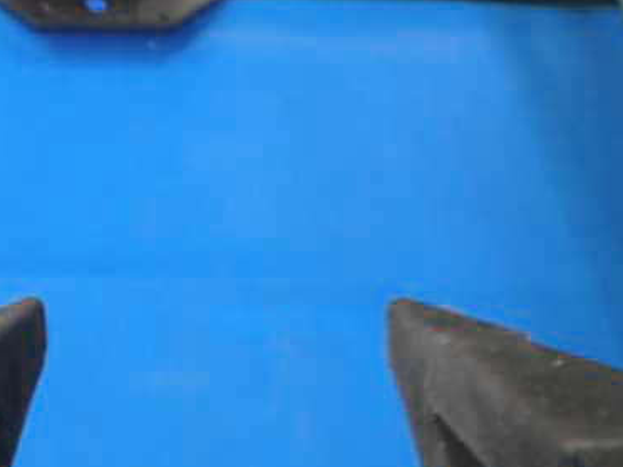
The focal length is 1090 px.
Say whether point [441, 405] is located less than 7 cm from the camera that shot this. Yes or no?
No.
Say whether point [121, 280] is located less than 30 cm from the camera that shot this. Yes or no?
No.
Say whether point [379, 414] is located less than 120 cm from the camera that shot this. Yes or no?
Yes.
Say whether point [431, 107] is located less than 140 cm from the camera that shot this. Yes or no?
Yes.
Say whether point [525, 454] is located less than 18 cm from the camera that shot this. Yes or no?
Yes.
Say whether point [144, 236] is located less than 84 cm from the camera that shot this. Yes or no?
Yes.
